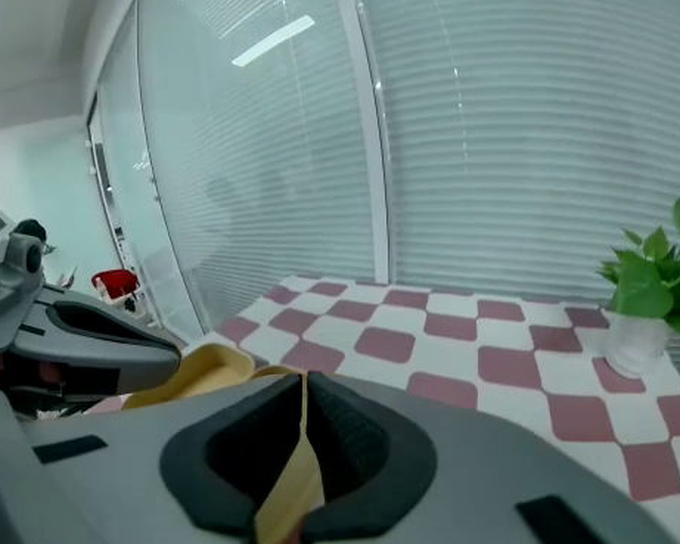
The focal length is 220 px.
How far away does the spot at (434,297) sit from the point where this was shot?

43.0 cm

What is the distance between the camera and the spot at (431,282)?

49.2 cm

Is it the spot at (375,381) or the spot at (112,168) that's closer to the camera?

The spot at (375,381)

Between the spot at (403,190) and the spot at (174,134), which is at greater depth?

The spot at (174,134)

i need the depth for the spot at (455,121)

34.8 cm

